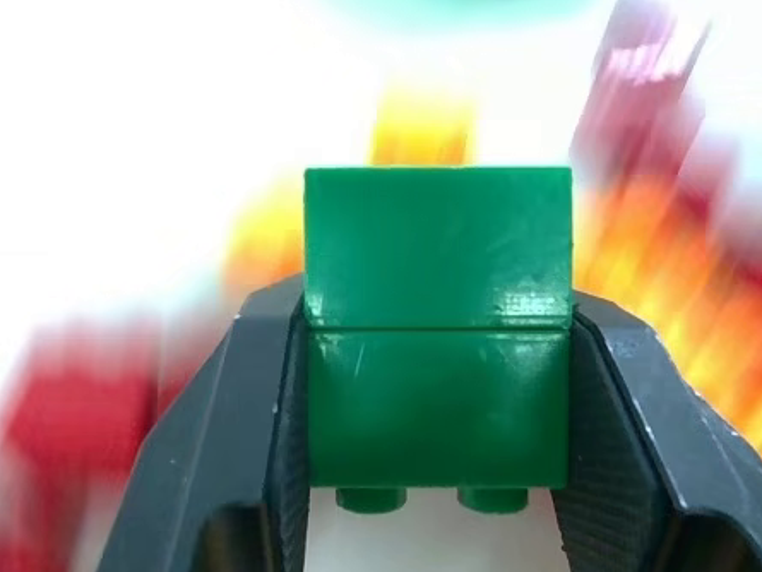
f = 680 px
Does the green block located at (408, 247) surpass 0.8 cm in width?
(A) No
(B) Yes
(B) Yes

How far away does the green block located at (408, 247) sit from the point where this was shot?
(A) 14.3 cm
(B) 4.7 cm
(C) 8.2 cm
(C) 8.2 cm

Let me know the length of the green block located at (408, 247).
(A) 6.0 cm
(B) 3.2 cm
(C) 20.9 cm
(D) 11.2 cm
(B) 3.2 cm

